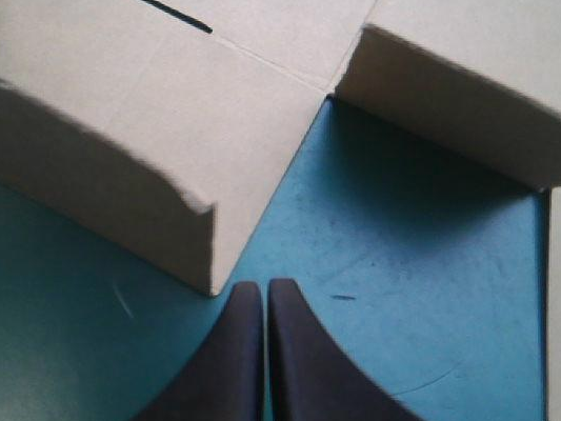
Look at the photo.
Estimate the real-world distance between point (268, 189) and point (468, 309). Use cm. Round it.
Close to 9 cm.

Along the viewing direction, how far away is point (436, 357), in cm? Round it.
Close to 21 cm.

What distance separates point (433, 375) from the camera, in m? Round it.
0.21 m, roughly.

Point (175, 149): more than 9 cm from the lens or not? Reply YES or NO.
YES

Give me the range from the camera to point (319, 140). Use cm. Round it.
I'd say 23 cm.

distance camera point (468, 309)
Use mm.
Roughly 217 mm.

